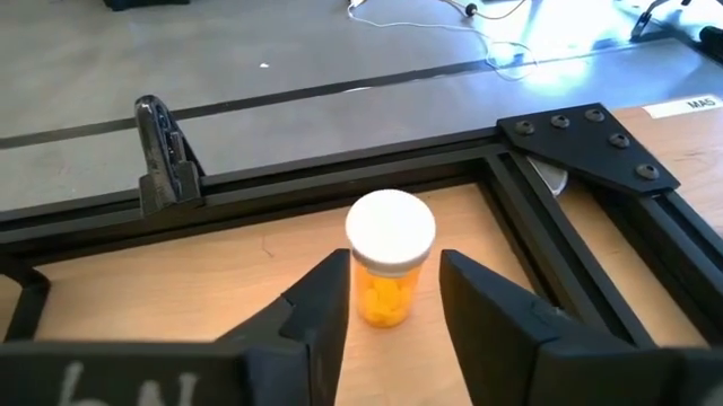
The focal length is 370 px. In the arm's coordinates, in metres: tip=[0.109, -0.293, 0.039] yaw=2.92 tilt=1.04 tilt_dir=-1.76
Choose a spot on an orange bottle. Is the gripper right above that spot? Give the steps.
Orange bottle: at (389, 258)
Spot straight below the gripper: (395, 263)
Error right in the image ≈ -0.002 m
Error up in the image ≈ -0.004 m
Image right, in the arm's axes = (cos(yaw), sin(yaw)) = (cos(2.92), sin(2.92)) = (-0.976, 0.220)
Image up, in the arm's axes = (-sin(yaw), cos(yaw)) = (-0.220, -0.976)
Move = error right * image right + error up * image up = -0.002 * (-0.976, 0.220) + (-0.004) * (-0.220, -0.976) = (0.003, 0.003) m
Goal = tip + move = (0.109, -0.293) + (0.003, 0.003) = (0.112, -0.290) m
Distance to move = sqrt(0.003^2 + 0.003^2) = 0.004 m
Lined up (within 0.02 m)? 0.004 < 0.02, so yes
